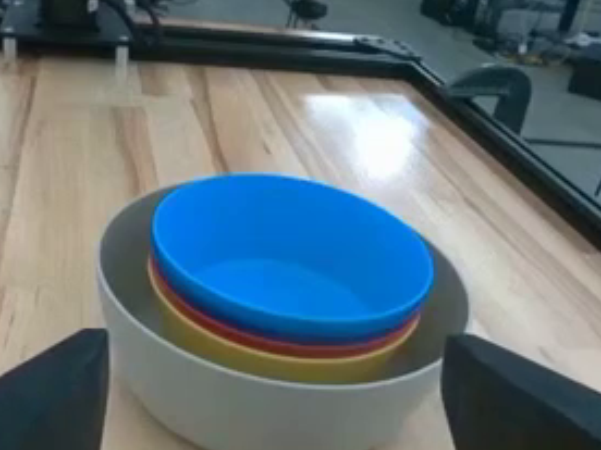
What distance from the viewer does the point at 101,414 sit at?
0.321 feet

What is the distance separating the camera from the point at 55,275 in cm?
36.7

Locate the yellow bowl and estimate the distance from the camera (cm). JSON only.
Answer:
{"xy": [299, 361], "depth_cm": 24.9}

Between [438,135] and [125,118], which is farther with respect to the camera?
[438,135]

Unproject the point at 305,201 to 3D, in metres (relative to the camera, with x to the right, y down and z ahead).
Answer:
(0.002, -0.011, 0.348)

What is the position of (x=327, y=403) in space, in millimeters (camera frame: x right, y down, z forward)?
(9, 63, 249)

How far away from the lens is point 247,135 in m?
0.59

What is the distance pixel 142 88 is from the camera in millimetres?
645

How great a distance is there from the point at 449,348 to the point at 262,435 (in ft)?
0.54

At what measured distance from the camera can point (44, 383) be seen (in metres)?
0.08

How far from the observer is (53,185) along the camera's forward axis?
0.45 metres

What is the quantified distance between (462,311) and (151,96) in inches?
16.06

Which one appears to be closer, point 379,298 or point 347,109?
point 379,298

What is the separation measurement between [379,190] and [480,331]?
0.17 m

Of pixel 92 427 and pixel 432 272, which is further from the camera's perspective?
pixel 432 272

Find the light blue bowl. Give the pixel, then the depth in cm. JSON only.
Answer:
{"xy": [288, 255], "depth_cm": 34.7}

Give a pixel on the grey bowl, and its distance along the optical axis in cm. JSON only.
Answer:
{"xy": [273, 411], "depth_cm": 24.8}

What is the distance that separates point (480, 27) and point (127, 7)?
4.73 metres

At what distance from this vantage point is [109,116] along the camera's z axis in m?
0.57

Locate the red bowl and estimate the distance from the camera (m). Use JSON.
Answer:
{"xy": [242, 335], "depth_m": 0.251}

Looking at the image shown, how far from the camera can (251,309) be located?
24.7cm
